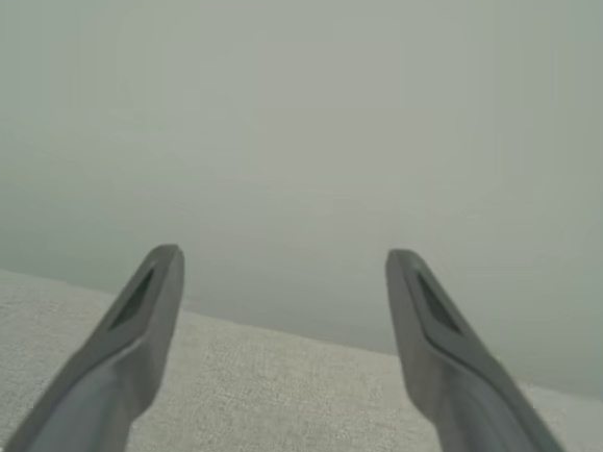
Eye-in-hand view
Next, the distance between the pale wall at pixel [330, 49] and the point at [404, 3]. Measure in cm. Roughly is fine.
8 centimetres
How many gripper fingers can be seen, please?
Two fingers
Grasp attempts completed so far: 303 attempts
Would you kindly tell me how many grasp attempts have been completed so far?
So far, 303 grasp attempts have been completed.
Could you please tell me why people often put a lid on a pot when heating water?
A lid keeps the heat in, so the water boils sooner.
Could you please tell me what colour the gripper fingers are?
Grey
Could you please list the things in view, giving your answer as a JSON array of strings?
["two grey gripper fingers", "pale plain background", "light speckled surface"]
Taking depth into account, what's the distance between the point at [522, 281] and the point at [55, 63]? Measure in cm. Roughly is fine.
57 centimetres
